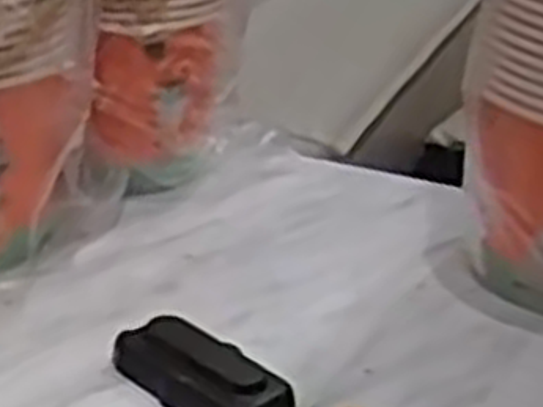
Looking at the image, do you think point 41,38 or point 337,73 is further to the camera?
point 337,73

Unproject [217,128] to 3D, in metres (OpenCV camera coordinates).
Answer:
(-0.039, -0.054, 0.867)

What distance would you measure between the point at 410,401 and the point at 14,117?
278mm

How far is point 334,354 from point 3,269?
215 mm

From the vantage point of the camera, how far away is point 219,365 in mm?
667

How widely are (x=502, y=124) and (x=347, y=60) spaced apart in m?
0.847

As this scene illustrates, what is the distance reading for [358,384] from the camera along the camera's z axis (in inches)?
26.71

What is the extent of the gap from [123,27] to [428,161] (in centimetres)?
73.0

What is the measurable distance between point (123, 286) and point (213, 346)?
106 millimetres

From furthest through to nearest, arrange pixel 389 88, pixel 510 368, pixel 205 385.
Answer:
pixel 389 88 > pixel 510 368 > pixel 205 385

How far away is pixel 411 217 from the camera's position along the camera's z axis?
85.7 centimetres

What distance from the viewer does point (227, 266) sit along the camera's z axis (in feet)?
2.616

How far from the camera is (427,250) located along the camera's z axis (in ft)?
2.696

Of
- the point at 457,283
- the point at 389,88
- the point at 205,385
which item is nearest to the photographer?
the point at 205,385

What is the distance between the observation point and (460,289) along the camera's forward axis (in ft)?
2.576

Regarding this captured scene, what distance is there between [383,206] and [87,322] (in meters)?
0.261

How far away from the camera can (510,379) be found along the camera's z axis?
69.5 cm

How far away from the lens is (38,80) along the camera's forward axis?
26.95 inches

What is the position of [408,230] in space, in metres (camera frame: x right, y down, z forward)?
(0.095, 0.019, 0.838)

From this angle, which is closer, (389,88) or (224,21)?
(224,21)

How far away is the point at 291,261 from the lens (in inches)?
31.66

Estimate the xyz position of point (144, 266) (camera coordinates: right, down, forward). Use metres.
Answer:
(-0.084, 0.041, 0.788)

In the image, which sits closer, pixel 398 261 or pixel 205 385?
pixel 205 385
